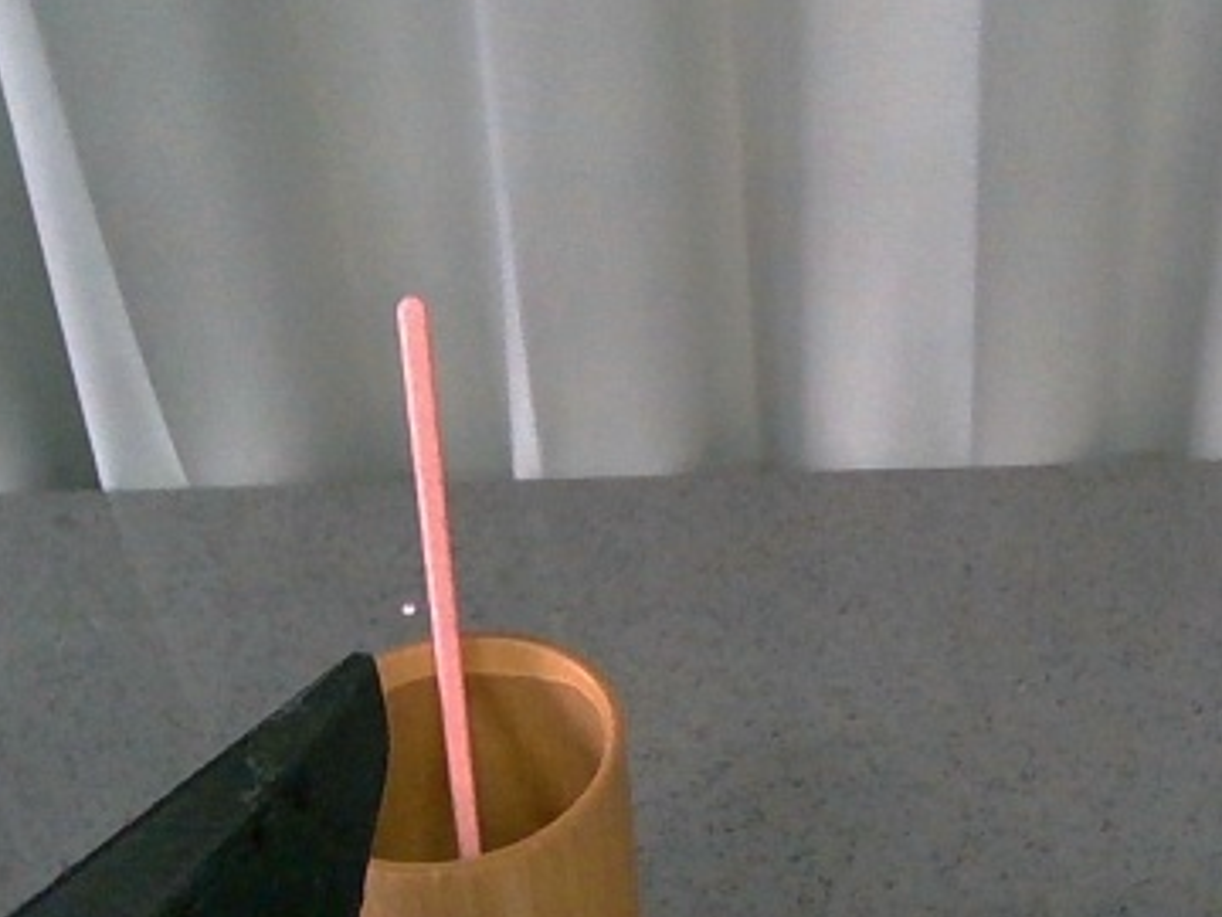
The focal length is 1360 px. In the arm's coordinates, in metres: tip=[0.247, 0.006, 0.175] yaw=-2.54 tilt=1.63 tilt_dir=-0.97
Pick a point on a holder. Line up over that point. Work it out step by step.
Holder: pixel (500, 915)
Going straight down, the gripper lands: below the picture
Error right in the picture ≈ -0.081 m
Error up in the picture ≈ 0.135 m
Picture right, in the arm's axes = (cos(yaw), sin(yaw)) = (cos(-2.54), sin(-2.54)) = (-0.824, -0.566)
Picture up, in the arm's axes = (-sin(yaw), cos(yaw)) = (0.566, -0.824)
Move = error right · picture right + error up · picture up = -0.081 · (-0.824, -0.566) + 0.135 · (0.566, -0.824) = (0.143, -0.065) m
Goal = tip + move = (0.247, 0.006) + (0.143, -0.065) = (0.390, -0.059) m
Distance to move = √(0.143² + (-0.065)²) = 0.157 m
Already lined up (within 0.02 m)? 0.157 ≥ 0.02, so no
